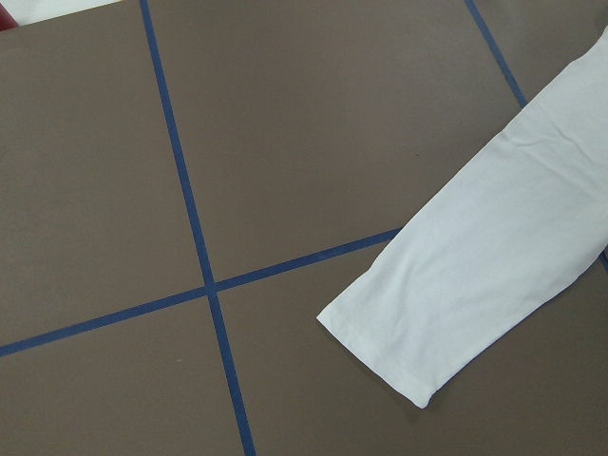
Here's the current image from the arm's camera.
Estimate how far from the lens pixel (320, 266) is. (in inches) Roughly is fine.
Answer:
18 inches.
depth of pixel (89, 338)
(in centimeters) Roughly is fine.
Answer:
44 centimeters.
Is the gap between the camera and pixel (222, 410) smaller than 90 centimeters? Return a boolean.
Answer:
True
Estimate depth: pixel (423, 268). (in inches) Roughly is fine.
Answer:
18 inches.
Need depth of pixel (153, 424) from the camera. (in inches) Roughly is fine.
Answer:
16 inches.
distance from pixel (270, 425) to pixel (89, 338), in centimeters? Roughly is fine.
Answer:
20 centimeters.
